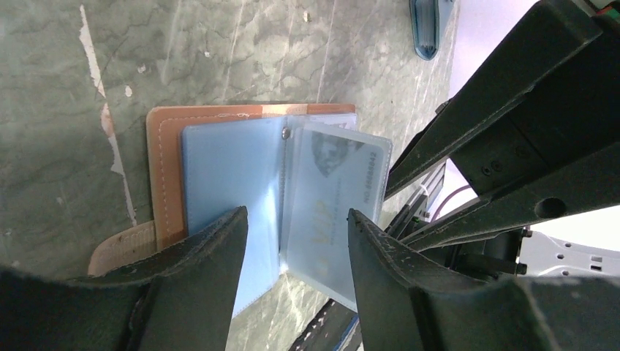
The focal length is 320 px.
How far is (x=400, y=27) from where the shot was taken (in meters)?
0.30

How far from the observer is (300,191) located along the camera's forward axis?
171mm

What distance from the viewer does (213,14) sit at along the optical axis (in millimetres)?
125

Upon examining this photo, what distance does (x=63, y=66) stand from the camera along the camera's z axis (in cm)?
8.8

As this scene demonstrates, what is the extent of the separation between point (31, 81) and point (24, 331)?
7.4cm

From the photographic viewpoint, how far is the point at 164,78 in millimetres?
113

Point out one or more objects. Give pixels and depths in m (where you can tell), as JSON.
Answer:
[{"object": "grey marbled table", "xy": [58, 110], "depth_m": 0.089}, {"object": "glossy clear sleeve", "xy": [292, 190]}]

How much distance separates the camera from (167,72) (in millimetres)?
114

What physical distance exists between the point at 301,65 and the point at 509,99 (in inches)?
4.22

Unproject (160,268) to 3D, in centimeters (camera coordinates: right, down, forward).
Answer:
(-3.7, 2.3, 7.8)

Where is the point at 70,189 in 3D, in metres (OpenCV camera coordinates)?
(-0.072, 0.004, 0.095)

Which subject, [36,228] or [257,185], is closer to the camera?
[36,228]

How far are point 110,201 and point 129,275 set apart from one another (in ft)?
0.15

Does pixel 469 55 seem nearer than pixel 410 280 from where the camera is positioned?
No

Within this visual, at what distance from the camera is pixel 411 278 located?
0.07 metres

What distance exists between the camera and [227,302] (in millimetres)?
117

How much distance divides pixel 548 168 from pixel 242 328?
0.17m

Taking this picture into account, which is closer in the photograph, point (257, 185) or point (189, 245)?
point (189, 245)
